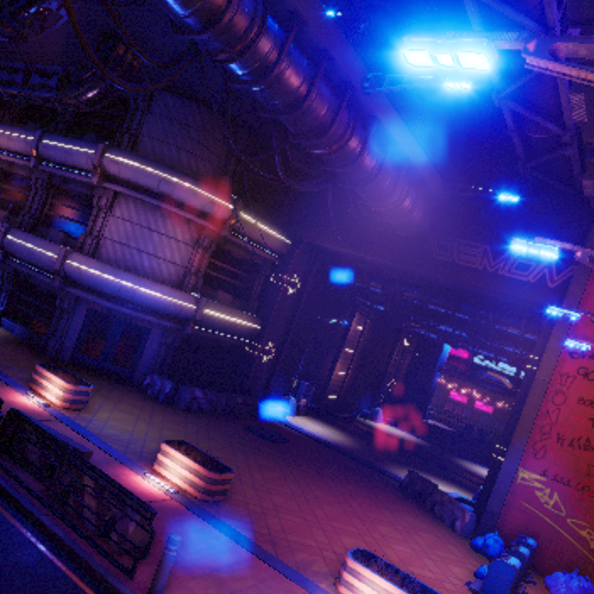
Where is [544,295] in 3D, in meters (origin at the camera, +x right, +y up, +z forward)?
(9.80, 0.03, 21.18)

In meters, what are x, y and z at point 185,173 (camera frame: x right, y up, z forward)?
(-4.61, 5.08, 23.11)

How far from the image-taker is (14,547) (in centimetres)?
933

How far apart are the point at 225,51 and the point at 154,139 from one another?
11.5m

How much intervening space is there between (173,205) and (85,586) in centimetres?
1676

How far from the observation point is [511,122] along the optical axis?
60.7 feet

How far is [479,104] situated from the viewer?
78.5 feet

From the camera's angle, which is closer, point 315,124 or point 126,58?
point 315,124

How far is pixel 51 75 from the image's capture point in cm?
2248

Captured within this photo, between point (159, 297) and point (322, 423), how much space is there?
1359cm

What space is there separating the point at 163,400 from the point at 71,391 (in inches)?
233

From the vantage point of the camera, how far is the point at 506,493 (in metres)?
18.4

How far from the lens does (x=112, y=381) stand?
23.4 m

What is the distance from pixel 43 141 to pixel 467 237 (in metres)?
19.8

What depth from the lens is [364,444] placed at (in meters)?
30.1

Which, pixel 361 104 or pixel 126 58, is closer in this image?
pixel 361 104

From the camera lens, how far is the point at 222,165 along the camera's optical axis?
24.6 metres

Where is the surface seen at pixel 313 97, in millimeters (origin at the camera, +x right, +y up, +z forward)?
(496, 5506, 15465)

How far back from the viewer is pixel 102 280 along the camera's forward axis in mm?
22462

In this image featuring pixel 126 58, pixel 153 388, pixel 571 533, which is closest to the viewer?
pixel 571 533

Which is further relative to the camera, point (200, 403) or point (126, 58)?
point (200, 403)

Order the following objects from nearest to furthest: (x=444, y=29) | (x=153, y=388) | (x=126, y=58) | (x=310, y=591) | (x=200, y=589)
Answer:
(x=200, y=589)
(x=310, y=591)
(x=126, y=58)
(x=153, y=388)
(x=444, y=29)

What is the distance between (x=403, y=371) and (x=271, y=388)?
18.2 metres
